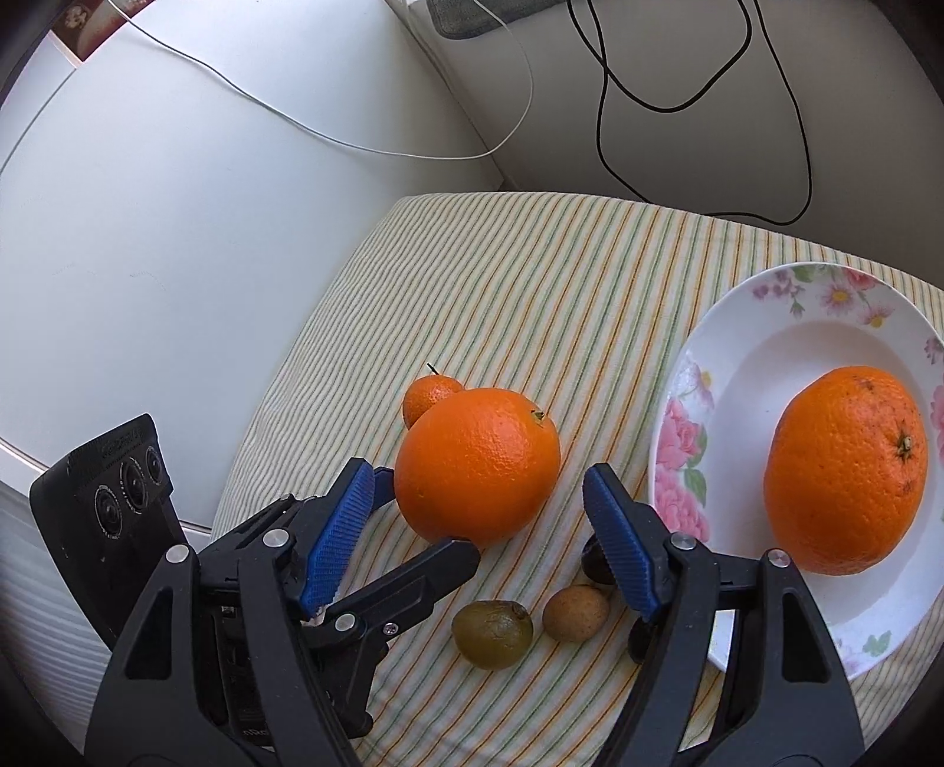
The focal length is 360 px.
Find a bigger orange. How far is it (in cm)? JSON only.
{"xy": [477, 467], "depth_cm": 12.2}
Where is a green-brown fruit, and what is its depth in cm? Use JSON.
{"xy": [493, 635], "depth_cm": 11.3}
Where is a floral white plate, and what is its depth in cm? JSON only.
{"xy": [725, 432], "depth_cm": 11.6}
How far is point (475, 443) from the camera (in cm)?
12.4
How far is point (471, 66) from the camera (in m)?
0.312
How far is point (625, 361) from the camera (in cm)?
16.7
